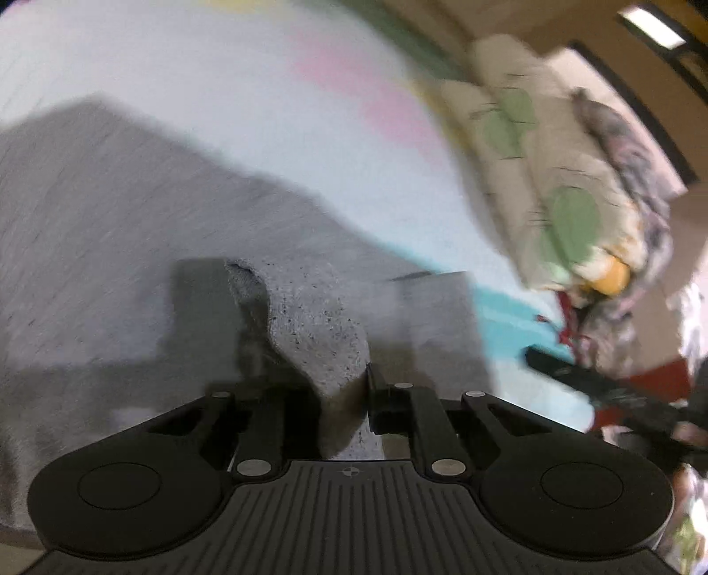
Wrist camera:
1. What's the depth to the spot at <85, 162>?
12.4 cm
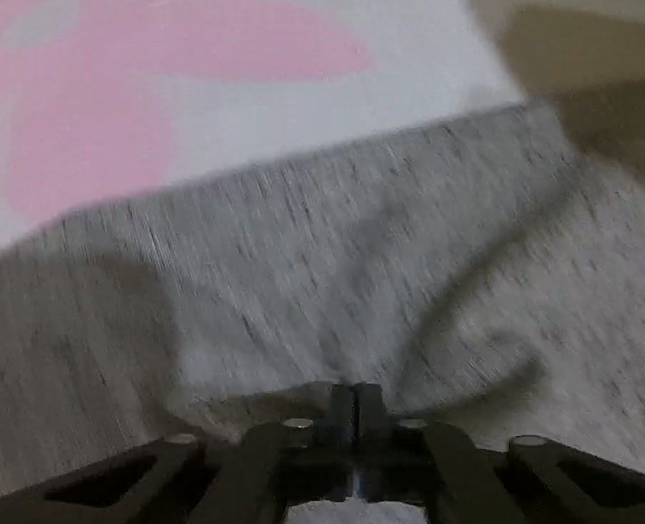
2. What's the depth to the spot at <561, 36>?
14.9 cm
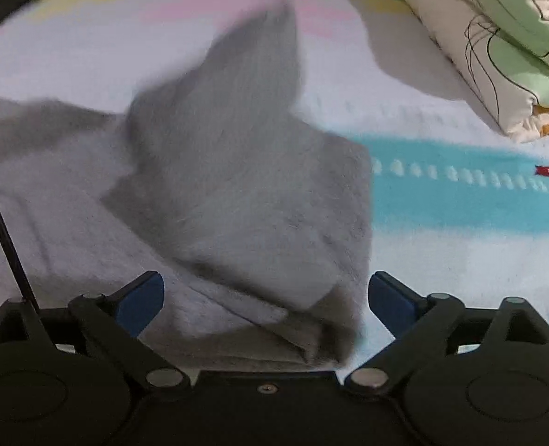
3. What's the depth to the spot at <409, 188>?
24.7 cm
